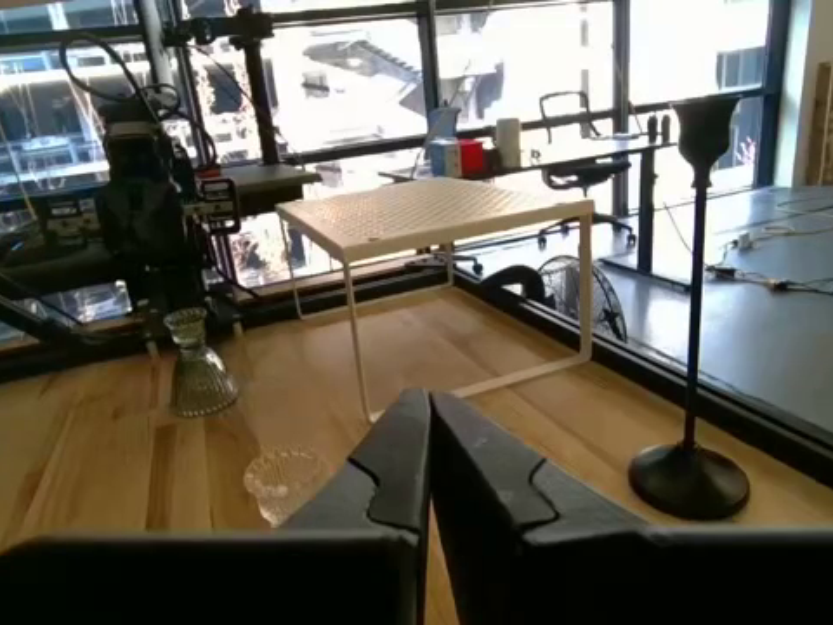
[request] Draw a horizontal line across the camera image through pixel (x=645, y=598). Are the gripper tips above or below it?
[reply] above
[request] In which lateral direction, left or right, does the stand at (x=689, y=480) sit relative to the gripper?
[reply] right
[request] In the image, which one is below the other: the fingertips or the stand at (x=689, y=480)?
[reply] the stand at (x=689, y=480)
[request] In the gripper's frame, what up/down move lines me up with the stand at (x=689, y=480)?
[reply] 0.162 metres down
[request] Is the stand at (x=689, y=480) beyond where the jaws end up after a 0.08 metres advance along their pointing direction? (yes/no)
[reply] yes
